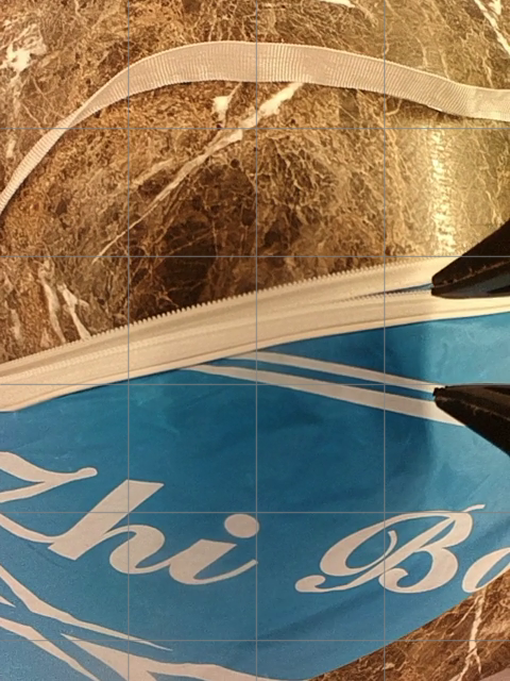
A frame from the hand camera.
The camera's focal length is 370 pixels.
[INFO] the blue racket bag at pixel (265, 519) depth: 12.1 centimeters
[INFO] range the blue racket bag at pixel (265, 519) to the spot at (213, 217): 11.0 centimeters
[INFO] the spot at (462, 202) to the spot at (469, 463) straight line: 10.6 centimeters
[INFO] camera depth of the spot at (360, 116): 12.1 centimeters
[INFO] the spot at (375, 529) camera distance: 12.3 centimeters
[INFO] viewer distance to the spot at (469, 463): 12.5 centimeters
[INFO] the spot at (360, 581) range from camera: 12.5 centimeters
